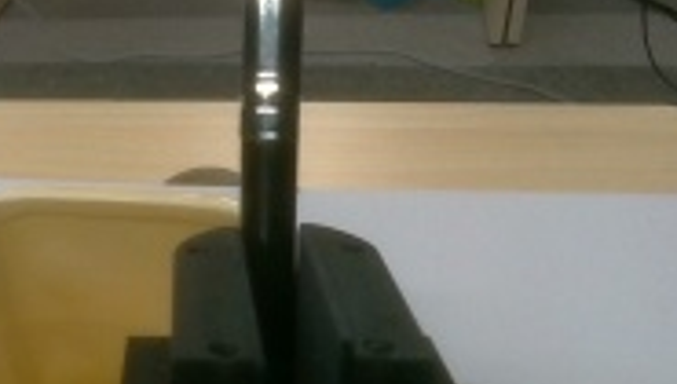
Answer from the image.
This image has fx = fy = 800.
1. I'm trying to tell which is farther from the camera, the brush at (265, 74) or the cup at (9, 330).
the cup
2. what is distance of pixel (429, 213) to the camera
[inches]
13.6 inches
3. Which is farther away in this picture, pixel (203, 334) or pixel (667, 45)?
pixel (667, 45)
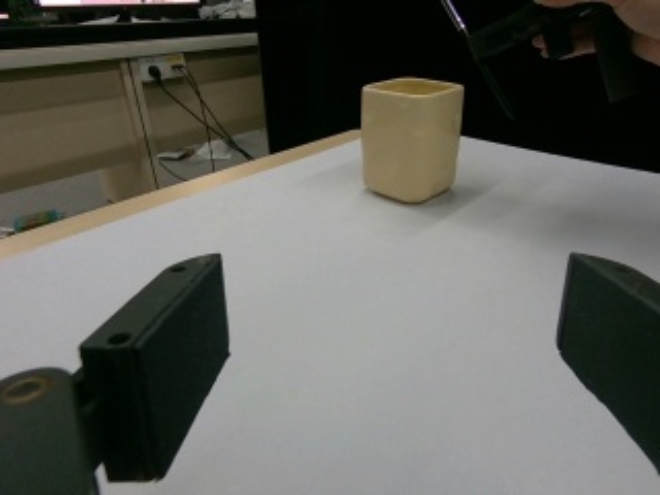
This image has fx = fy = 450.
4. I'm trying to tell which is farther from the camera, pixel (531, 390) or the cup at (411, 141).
the cup at (411, 141)
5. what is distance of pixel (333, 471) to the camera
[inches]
8.1 inches
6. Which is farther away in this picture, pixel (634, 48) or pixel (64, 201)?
pixel (64, 201)
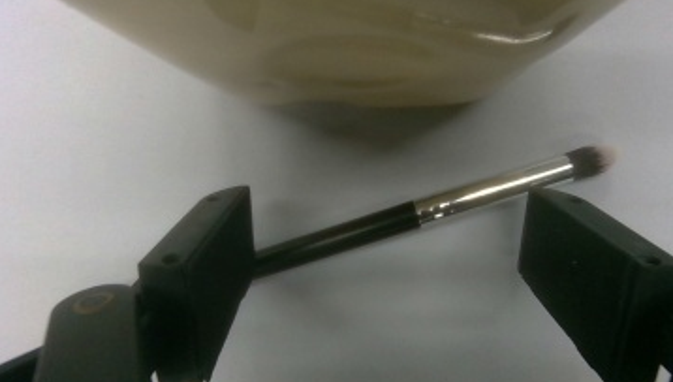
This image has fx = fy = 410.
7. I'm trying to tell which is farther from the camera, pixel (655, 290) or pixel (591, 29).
pixel (591, 29)
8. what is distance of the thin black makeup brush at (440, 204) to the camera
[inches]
4.3 inches
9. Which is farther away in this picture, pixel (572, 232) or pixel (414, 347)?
pixel (414, 347)
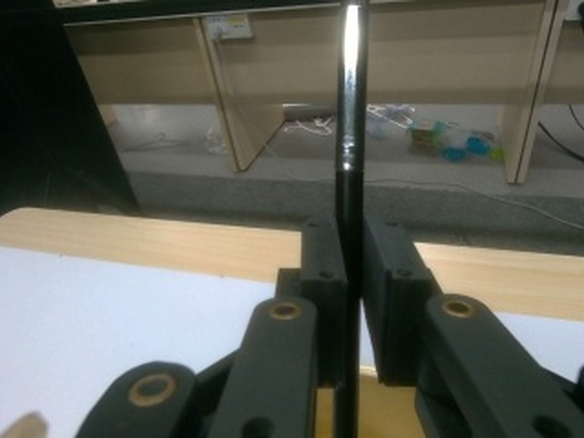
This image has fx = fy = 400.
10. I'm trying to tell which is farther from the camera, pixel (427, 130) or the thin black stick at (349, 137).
pixel (427, 130)
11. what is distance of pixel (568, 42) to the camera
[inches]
44.5 inches
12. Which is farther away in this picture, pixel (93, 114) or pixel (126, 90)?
pixel (126, 90)
